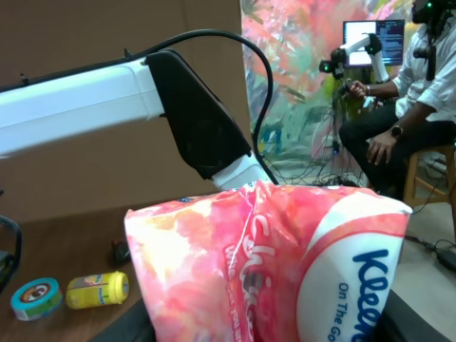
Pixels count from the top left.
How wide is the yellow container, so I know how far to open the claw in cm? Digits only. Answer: 5.5
